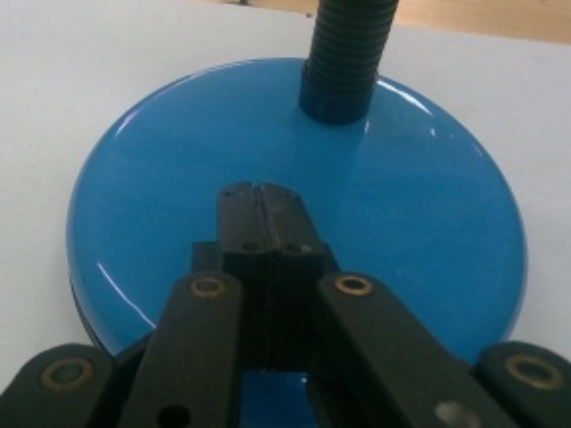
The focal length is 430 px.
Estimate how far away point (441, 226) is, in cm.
12.4
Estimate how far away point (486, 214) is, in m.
0.13
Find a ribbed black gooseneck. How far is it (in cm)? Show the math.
Position in the image: (343, 56)
Endpoints: (313, 45), (378, 59)
Span in pixels = √((378 − 313)² + (59 − 45)²) = 66 px
Actual span ≈ 2.1 cm
Distance from the camera = focal length × actual span ÷ span in pixels = 430 × 2.1 ÷ 66 = 13.7 cm
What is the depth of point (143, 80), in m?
0.21
